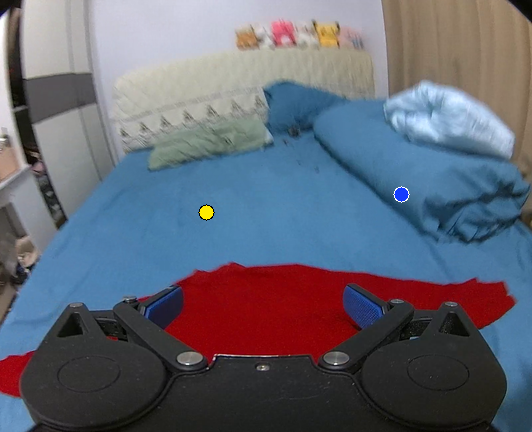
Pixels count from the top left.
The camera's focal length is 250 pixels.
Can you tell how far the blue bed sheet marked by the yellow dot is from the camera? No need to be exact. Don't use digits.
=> Seventy-six centimetres.
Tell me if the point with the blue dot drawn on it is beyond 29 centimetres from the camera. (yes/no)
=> Yes.
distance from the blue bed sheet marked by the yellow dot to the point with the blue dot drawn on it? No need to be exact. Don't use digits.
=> Fifty-seven centimetres.
